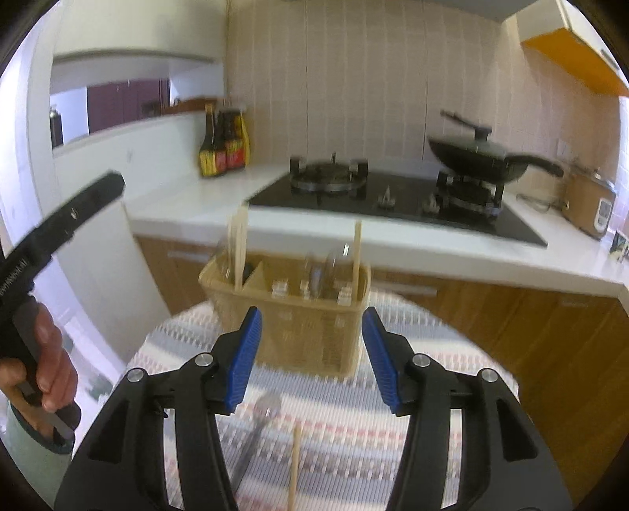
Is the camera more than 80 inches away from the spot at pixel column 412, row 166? No.
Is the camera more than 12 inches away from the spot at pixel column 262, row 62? Yes.
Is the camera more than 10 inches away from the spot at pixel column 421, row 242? Yes.
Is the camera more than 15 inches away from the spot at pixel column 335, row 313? No.
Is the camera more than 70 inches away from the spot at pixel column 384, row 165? No.
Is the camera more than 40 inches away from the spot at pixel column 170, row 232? No.
